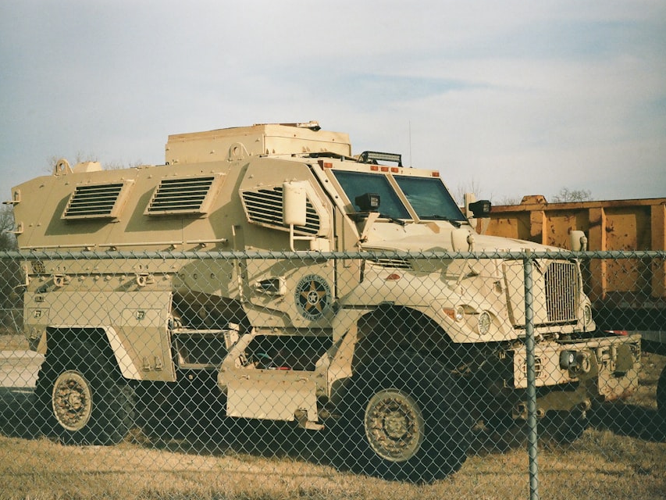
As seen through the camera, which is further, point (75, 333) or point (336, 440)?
point (75, 333)

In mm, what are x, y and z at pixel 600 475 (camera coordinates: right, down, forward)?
(2152, 1810, 6823)

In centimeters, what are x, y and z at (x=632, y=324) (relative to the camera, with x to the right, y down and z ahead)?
(325, 81, 923)

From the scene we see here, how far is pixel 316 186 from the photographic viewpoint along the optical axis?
8065mm

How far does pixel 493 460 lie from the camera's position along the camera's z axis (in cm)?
745

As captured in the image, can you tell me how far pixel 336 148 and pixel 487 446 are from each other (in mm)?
3871

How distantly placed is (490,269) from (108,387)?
407cm

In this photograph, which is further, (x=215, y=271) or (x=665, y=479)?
(x=215, y=271)

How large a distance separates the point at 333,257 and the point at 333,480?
2.18 metres

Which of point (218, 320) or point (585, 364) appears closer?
point (585, 364)

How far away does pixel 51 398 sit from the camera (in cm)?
886

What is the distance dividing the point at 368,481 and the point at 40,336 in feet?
14.0

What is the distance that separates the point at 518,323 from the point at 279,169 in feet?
8.92

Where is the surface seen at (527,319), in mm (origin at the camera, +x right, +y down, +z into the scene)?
(1233, 443, 5392)

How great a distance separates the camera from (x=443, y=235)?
8.51m

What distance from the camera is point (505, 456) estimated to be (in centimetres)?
764

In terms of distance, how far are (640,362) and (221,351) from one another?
13.3 feet

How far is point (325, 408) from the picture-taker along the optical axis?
7.71 metres

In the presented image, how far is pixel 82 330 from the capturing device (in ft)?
29.4

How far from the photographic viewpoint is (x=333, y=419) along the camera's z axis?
7.37 meters

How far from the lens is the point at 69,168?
32.7 ft
